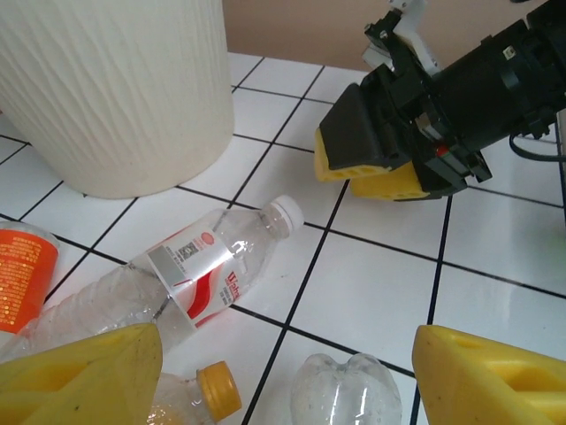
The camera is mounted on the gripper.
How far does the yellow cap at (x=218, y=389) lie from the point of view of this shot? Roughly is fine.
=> 20 centimetres
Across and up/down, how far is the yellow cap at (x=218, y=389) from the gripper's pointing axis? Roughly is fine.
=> Left by 4 centimetres; down by 11 centimetres
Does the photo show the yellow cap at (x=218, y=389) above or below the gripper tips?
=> Below
